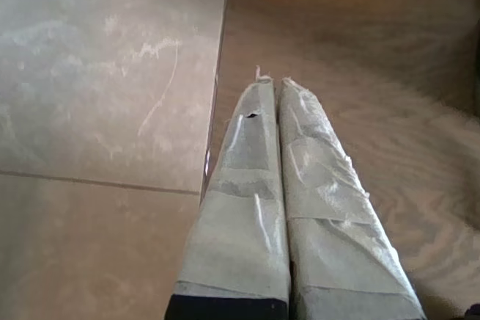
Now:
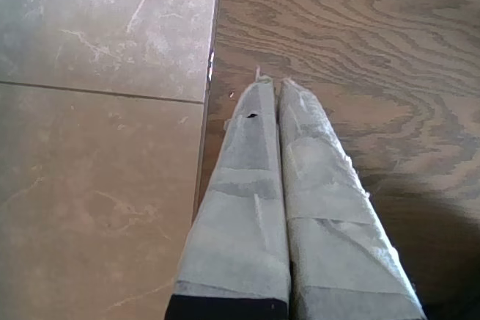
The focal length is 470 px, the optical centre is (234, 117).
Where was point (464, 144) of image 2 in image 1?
[425, 229]
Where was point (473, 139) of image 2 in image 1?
[433, 224]
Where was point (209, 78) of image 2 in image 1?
[205, 173]
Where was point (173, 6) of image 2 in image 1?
[177, 114]
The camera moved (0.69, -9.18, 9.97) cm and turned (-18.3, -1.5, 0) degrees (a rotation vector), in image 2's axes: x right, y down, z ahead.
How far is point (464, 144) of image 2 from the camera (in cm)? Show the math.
Same point in image 1: (425, 229)
Lens distortion: small
Without the rotation = (425, 229) rotated by (18.3, 1.5, 0) degrees = (435, 77)
Parallax in y = 77 - 144 = -67 px
Pixels from centre = 77 - 117 = -40 px
Depth = (focal length * move down - pixels from centre * move ahead) / parallax = (470 * (-9.18) - (-40) * 9.97) / (-67) = (-4314.6 - (-398.8)) / (-67) = -3915.8 / (-67) = 58.4 cm
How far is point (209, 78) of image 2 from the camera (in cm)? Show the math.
Same point in image 1: (205, 173)
Lens distortion: small
Without the rotation = (205, 173) rotated by (18.3, 1.5, 0) degrees = (217, 21)
Parallax in y = 21 - 78 = -57 px
Pixels from centre = 21 - 117 = -96 px
Depth = (focal length * move down - pixels from centre * move ahead) / parallax = (470 * (-9.18) - (-96) * 9.97) / (-57) = (-4314.6 - (-957.12)) / (-57) = -3357.48 / (-57) = 58.9 cm
